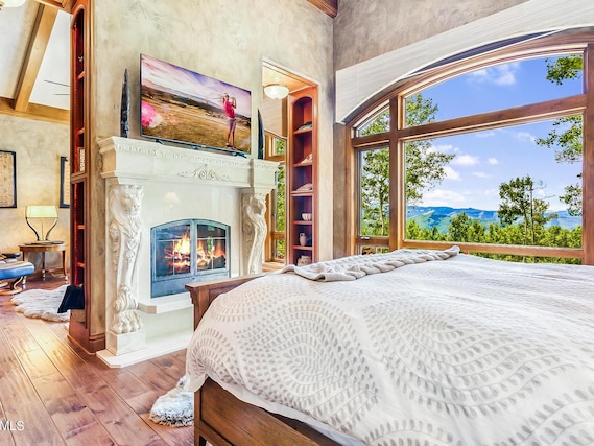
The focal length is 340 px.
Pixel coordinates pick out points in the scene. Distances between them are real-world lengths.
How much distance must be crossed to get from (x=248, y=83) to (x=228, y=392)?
3.28 metres

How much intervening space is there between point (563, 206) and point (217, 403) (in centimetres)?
358

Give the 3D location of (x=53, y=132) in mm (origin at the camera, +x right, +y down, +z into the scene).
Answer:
(-4562, -1701, 6248)

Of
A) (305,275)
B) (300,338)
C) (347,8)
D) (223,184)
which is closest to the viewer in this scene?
(300,338)

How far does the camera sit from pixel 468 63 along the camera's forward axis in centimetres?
383

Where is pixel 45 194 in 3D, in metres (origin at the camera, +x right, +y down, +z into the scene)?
(-4.65, -0.52, 6.15)

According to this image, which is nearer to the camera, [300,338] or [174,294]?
[300,338]

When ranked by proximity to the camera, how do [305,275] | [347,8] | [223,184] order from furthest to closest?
[347,8], [223,184], [305,275]

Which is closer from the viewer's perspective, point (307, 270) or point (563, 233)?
point (307, 270)

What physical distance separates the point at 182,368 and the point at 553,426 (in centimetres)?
228

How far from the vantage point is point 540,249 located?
3.45 metres

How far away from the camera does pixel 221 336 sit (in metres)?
1.23

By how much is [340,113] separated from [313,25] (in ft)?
3.92

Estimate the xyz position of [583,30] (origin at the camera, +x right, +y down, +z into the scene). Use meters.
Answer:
(2.53, -1.70, 3.16)

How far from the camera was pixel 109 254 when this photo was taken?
8.74 ft

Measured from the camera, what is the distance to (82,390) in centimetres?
207

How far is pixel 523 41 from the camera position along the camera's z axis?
345cm

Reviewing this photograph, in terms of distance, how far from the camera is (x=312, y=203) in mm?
4732

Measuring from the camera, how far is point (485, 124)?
3.70m

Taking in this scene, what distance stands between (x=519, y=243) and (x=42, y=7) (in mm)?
6293

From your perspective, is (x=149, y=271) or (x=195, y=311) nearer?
(x=195, y=311)

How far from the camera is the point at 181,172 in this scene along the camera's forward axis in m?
2.94

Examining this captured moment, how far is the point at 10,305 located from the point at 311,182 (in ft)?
13.3
